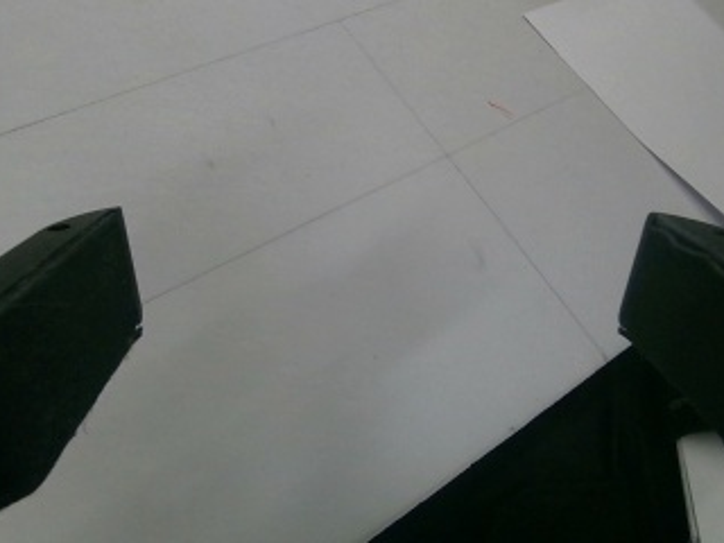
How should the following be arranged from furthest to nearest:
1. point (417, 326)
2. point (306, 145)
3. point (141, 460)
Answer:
point (306, 145), point (417, 326), point (141, 460)

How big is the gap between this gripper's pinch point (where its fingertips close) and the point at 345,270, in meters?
0.083

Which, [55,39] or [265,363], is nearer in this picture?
[265,363]

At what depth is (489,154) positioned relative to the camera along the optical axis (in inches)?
8.85

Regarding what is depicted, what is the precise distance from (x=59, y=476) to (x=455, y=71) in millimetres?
233

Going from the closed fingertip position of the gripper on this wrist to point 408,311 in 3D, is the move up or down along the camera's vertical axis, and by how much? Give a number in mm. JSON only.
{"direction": "down", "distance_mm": 20}

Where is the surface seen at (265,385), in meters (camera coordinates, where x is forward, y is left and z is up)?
(0.168, 0.033, -0.039)

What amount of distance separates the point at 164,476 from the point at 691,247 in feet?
0.497

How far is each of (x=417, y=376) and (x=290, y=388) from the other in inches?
1.79

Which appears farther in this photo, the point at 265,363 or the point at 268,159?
the point at 268,159

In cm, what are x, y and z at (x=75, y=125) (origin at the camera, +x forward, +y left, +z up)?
(19.6, 11.7, 6.0)

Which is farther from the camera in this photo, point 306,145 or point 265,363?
point 306,145

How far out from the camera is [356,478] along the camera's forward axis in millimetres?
161

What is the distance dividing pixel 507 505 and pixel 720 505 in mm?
102

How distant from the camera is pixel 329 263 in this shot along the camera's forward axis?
19.0 centimetres

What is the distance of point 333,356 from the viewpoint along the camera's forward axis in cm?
17.6

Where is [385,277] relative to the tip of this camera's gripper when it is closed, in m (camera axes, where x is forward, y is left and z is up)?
(0.084, -0.008, -0.007)

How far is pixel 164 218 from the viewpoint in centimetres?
18.6

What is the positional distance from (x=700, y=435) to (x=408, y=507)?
147mm

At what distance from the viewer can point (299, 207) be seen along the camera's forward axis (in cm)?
19.8

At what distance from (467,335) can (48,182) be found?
171mm

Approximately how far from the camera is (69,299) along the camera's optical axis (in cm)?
6.7

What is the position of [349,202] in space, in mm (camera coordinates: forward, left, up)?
(203, 5, 28)

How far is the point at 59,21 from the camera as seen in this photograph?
21.6cm

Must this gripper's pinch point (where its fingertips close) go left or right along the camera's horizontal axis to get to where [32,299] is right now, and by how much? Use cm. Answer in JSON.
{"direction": "left", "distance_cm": 4.3}

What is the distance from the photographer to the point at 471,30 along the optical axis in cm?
25.6

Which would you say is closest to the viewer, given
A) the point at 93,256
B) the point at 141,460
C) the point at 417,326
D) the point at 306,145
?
the point at 93,256
